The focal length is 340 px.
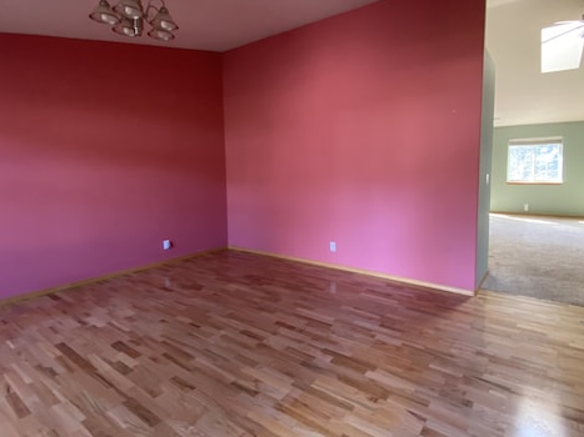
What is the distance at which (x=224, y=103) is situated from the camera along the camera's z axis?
498 cm

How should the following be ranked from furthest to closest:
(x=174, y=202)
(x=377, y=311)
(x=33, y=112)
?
1. (x=174, y=202)
2. (x=33, y=112)
3. (x=377, y=311)

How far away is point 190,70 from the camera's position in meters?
4.60

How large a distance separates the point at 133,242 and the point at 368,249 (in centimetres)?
285

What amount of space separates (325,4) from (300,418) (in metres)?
3.58

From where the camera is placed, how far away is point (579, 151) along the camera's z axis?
7.49m

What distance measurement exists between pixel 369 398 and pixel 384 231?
202 centimetres

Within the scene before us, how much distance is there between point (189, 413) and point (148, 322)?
4.15 feet

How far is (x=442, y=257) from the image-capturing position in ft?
10.6

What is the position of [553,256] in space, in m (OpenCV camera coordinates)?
(3.61, 0.52, 4.38)

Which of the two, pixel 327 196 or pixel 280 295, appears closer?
pixel 280 295

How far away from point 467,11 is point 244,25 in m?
2.38

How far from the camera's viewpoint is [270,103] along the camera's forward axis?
14.6 ft

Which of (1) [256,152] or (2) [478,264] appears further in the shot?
(1) [256,152]

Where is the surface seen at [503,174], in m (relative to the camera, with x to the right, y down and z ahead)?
(5.81, -1.23, 8.69)

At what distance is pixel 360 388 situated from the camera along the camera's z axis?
1.96m

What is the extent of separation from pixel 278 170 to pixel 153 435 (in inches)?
130

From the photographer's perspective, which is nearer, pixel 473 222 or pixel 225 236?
pixel 473 222

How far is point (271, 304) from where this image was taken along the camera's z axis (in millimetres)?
3202

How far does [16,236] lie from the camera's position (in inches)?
141

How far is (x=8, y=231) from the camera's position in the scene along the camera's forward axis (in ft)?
11.6

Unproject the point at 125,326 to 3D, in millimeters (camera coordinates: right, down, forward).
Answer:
(-1321, 858, 2907)

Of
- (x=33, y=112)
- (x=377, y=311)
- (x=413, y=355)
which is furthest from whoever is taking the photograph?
(x=33, y=112)
